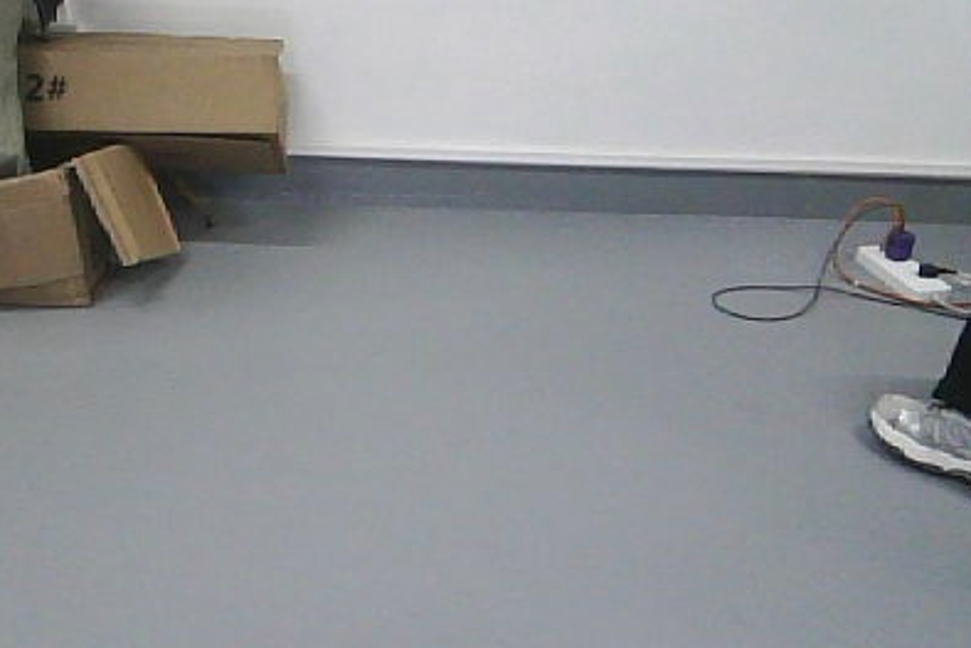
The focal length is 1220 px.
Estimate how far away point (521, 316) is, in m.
2.280
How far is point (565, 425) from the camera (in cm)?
194.7
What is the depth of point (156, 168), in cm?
247.3
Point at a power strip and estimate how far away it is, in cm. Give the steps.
Pixel: (900, 274)
Edges: (856, 257), (947, 294)
Apparent size = √((947 − 856)² + (294 − 257)²) = 98 px
Actual size ≈ 18.8 cm
Depth = focal length × actual size ÷ apparent size = 1220 × 18.8 ÷ 98 = 234.0 cm
